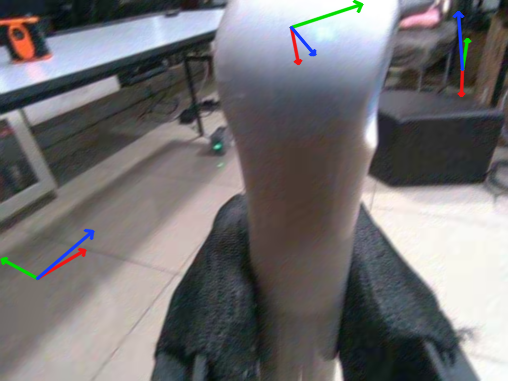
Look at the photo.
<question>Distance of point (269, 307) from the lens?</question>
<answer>6.3 centimetres</answer>
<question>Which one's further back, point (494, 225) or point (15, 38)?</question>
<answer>point (494, 225)</answer>
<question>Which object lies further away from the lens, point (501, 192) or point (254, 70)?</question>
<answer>point (501, 192)</answer>
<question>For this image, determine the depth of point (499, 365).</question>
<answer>72.6 centimetres</answer>
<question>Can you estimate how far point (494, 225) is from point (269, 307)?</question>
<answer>125.7 centimetres</answer>
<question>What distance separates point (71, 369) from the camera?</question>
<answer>82.8 centimetres</answer>
